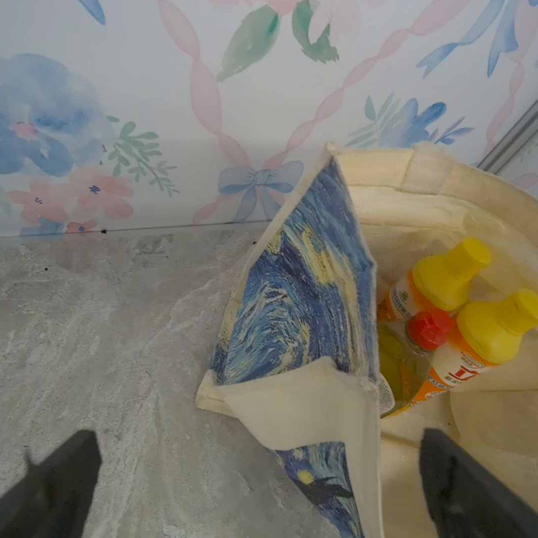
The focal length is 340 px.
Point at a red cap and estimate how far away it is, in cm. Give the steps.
Pixel: (429, 326)
Edge pixels: (415, 343), (445, 313)
Size in the image = √((445 − 415)² + (343 − 313)²) = 42 px
Real size ≈ 3.4 cm
Distance = focal length × real size / size in the image = 340 × 3.4 / 42 = 27.5 cm
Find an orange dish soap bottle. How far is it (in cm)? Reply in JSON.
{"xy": [483, 343], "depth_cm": 29.0}
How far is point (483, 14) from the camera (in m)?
0.451
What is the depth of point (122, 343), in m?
0.395
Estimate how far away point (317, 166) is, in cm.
23.8
